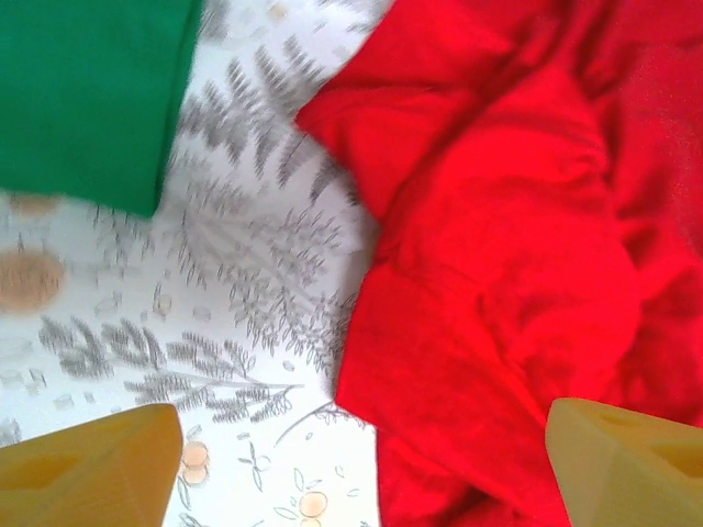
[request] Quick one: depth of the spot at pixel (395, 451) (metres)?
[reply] Approximately 0.208 m
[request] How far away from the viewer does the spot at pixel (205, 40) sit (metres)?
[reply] Approximately 0.228 m
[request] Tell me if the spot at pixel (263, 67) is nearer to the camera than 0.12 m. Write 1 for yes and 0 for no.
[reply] 0
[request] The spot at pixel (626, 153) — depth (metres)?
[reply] Approximately 0.237 m
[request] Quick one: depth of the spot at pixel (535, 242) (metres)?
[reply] Approximately 0.214 m
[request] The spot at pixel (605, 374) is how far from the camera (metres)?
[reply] Approximately 0.235 m
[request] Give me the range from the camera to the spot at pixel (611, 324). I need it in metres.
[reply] Approximately 0.217 m
